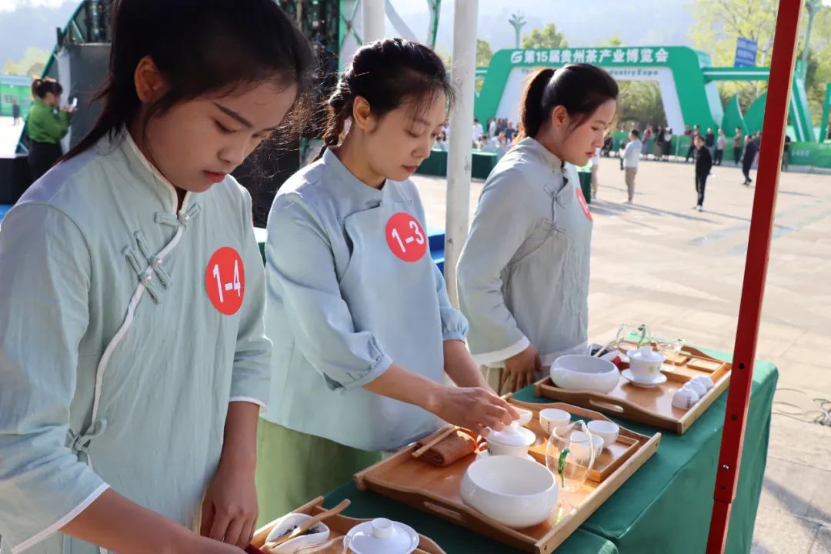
Would the woman wearing red number badge at (363, 291) make it through a 0.6 m-wide passage? Answer: yes
real length of the red round number badge at (225, 281)? Answer: roughly 0.11 m
what length is the bamboo tea tray at (652, 397) Answer: roughly 0.44 m
